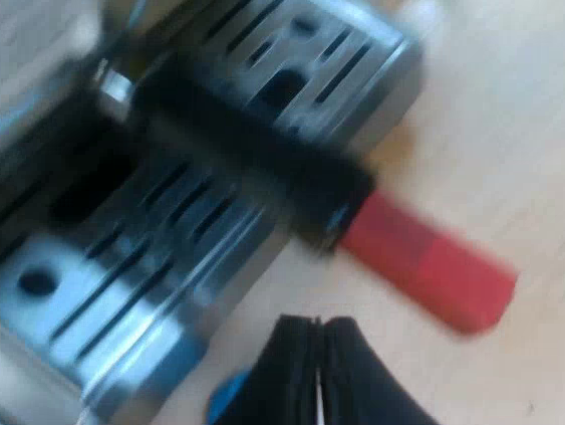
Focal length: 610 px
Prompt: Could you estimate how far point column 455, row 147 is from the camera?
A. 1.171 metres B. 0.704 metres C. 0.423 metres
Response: C

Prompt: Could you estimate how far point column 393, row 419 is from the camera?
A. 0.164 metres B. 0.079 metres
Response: B

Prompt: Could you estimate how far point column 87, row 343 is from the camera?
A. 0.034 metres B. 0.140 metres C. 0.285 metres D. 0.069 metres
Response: C

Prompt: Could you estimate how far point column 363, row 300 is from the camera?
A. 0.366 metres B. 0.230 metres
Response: A

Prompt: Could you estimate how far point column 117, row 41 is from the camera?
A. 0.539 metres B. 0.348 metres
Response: B

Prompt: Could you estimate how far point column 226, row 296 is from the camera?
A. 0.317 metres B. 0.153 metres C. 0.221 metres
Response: A

